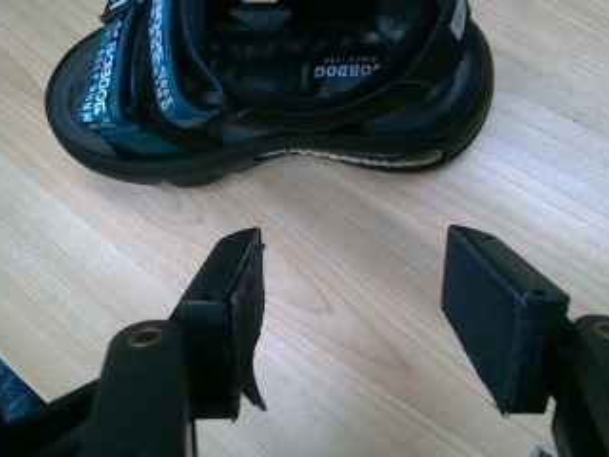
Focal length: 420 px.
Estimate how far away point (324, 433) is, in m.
0.179
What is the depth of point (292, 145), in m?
0.174
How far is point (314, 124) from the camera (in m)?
0.142
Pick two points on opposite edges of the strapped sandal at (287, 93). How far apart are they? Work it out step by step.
Physical span ~ 18.7 cm
Edges: (46, 93), (491, 93)
Span in pixels = 491 - 46 = 445 px
